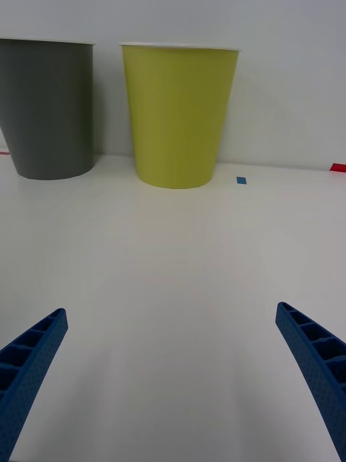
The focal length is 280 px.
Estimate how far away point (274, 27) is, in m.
0.536
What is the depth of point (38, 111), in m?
0.479
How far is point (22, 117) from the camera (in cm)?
48.2
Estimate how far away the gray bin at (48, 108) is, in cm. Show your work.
True span ≈ 23.3 cm
Opposite edges: (47, 41), (47, 180)
Apparent span = 180 − 41 = 139 px
Depth = focal length × true span ÷ apparent span = 280 × 23.3 ÷ 139 = 46.9 cm
